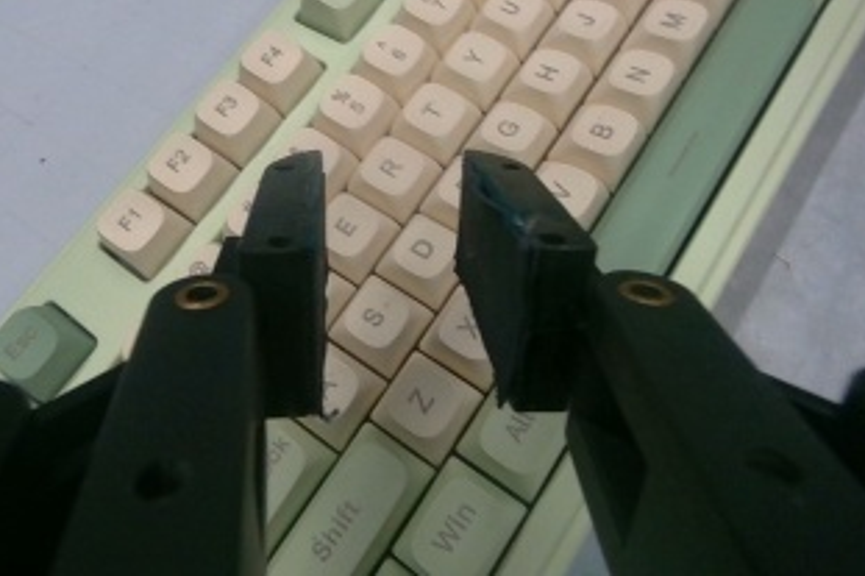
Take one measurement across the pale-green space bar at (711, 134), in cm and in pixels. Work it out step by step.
Actual size ≈ 1.7 cm
Edges: (669, 110), (736, 149)
Size in pixels = sqrt((736 - 669)^2 + (149 - 110)^2) = 78 px
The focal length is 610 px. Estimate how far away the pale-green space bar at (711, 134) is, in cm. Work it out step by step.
Depth = focal length * actual size / size in pixels = 610 * 1.7 / 78 = 13.3 cm
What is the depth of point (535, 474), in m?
0.12
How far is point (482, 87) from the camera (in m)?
0.15
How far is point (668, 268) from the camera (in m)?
0.14
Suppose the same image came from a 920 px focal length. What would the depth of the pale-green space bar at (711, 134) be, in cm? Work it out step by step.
Depth = focal length * actual size / size in pixels = 920 * 1.7 / 78 = 20.1 cm
